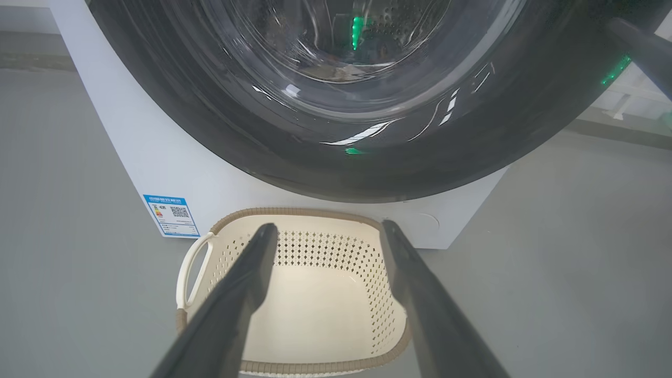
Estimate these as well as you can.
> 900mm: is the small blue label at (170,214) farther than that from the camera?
nope
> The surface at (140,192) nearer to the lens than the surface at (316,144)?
nope
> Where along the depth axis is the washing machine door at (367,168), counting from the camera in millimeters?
324
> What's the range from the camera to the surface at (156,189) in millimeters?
391
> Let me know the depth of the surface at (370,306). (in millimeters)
428
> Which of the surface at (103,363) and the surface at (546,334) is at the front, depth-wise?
surface at (103,363)
